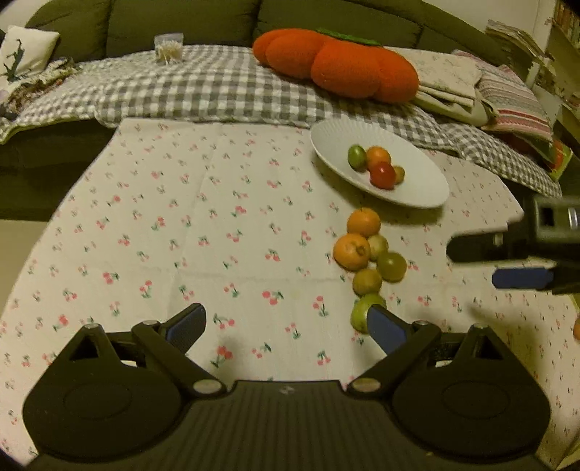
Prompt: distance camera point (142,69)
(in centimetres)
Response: 45.2

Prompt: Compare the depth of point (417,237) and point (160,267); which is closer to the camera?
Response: point (160,267)

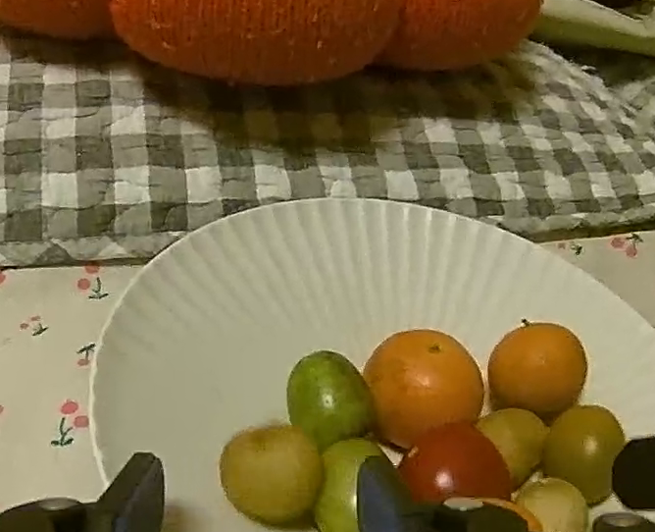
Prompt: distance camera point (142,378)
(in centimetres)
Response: 20.8

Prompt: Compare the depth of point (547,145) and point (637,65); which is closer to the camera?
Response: point (547,145)

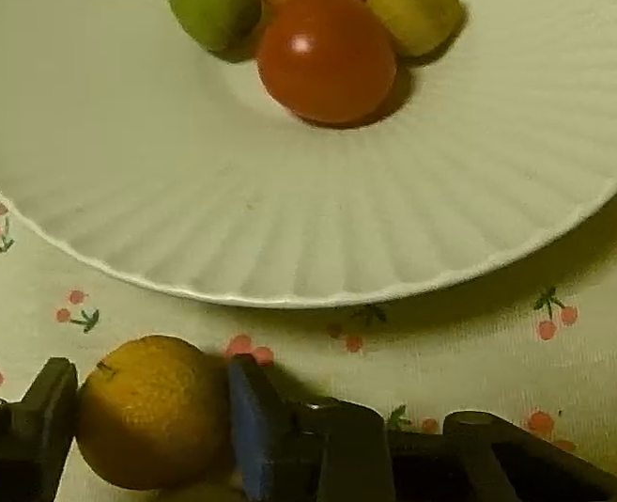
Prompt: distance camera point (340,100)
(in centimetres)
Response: 18.6

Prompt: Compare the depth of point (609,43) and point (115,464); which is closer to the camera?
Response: point (115,464)

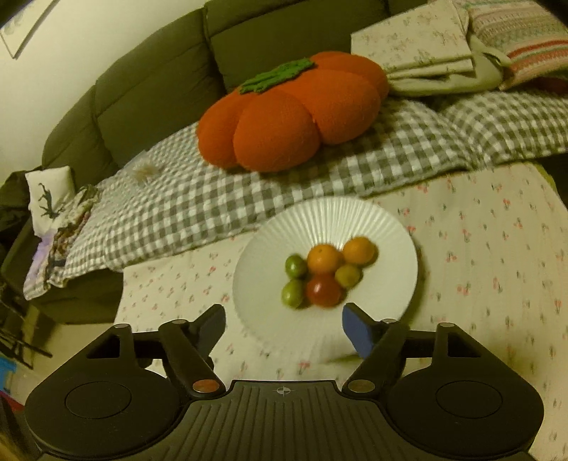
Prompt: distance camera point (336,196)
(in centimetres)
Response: 37.6

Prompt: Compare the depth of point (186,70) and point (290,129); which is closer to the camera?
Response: point (290,129)

